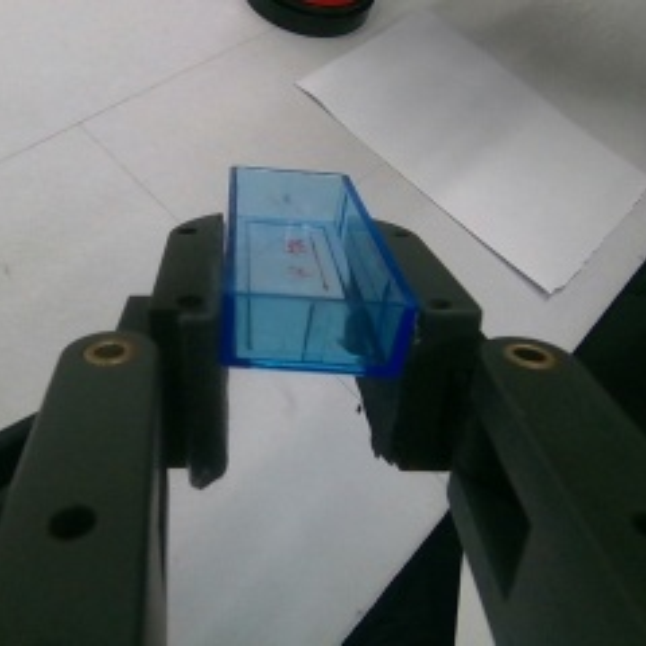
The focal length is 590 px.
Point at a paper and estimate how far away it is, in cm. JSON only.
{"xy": [518, 173], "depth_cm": 26.7}
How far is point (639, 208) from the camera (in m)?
0.272
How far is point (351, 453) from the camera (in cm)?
19.0
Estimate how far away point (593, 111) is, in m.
0.300
